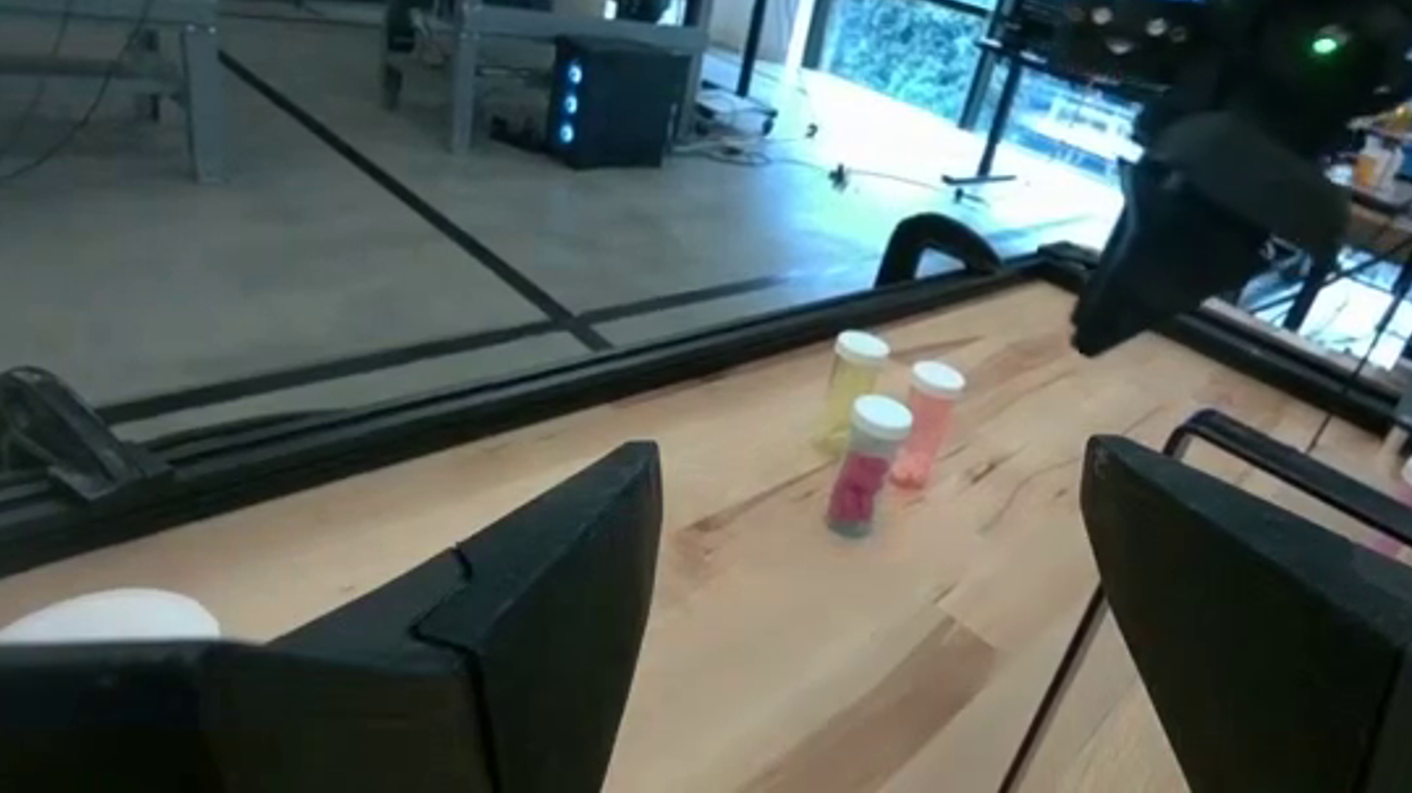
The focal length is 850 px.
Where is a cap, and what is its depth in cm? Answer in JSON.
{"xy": [881, 414], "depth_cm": 36.8}
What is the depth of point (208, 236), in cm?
198.7
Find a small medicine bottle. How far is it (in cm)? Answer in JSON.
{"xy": [939, 386], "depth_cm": 41.0}
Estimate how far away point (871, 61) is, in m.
4.213
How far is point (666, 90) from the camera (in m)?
3.104
